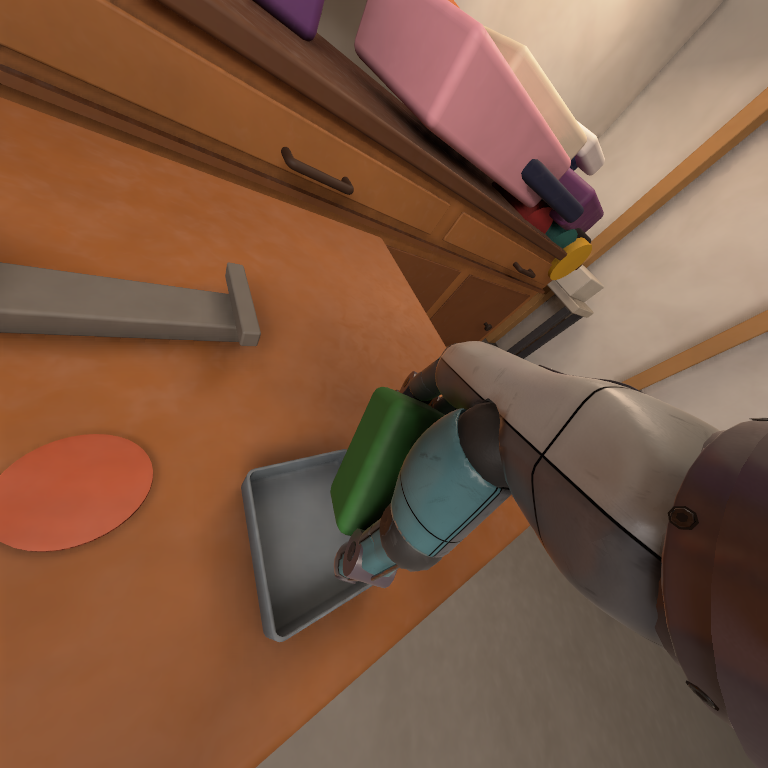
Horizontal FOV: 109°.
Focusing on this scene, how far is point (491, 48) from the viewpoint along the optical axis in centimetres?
69.9

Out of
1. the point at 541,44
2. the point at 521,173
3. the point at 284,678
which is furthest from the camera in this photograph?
the point at 541,44

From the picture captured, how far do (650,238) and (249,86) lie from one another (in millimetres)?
2581

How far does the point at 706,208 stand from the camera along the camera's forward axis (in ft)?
5.637

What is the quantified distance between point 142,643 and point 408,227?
1221mm

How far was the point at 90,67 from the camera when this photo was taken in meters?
0.500

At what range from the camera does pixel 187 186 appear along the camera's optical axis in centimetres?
47.1

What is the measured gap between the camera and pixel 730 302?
166.5cm

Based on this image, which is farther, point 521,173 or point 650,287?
point 650,287

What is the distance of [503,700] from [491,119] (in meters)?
2.020

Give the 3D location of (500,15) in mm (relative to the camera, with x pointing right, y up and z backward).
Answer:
(565, 1788, -1314)

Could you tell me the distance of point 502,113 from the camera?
2.804 feet

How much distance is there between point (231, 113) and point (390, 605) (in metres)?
0.975

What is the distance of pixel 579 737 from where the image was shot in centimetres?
107.6

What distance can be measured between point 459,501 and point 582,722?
1.872 metres

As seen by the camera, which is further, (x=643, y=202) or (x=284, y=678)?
(x=643, y=202)

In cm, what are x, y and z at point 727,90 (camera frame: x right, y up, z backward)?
(207.1, 176.9, -163.3)

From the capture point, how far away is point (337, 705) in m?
0.775

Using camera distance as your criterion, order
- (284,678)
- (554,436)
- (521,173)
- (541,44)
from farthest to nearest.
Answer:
1. (541,44)
2. (521,173)
3. (284,678)
4. (554,436)

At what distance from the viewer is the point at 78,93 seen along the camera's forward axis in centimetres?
52.6

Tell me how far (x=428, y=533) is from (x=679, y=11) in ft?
10.454

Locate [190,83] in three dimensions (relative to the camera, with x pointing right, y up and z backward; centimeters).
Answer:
(-39.9, 62.0, -55.9)

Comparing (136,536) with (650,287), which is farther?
(650,287)
